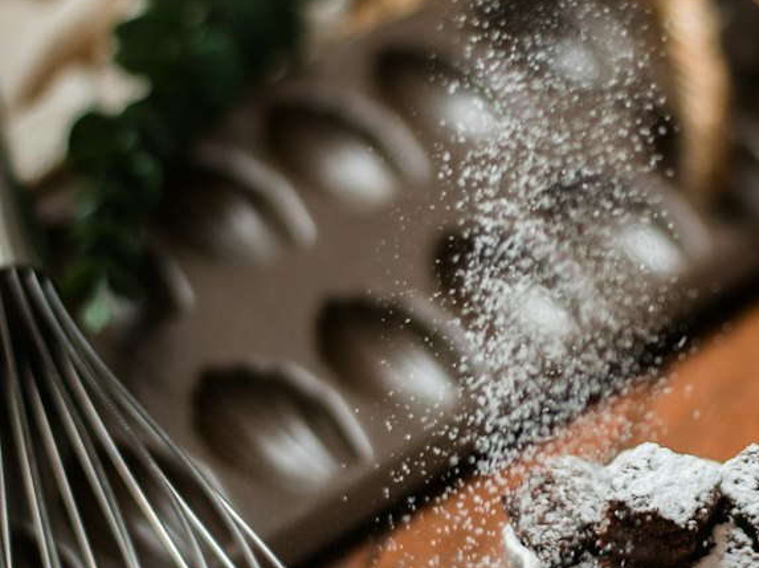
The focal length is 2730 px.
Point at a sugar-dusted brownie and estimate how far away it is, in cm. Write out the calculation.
Position in the image: (657, 509)
Edge pixels: (621, 562), (693, 454)
Size in pixels = √((693 − 621)² + (562 − 454)²) = 130 px
Physical size ≈ 3.0 cm
Distance from the camera = focal length × physical size / size in pixels = 2730 × 3.0 / 130 = 63.0 cm
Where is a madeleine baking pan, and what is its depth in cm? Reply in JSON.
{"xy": [464, 240], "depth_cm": 68.5}
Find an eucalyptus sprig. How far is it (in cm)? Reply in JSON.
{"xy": [199, 49], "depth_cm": 82.2}
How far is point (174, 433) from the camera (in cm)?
73.4
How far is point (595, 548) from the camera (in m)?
0.644
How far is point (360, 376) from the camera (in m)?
0.738
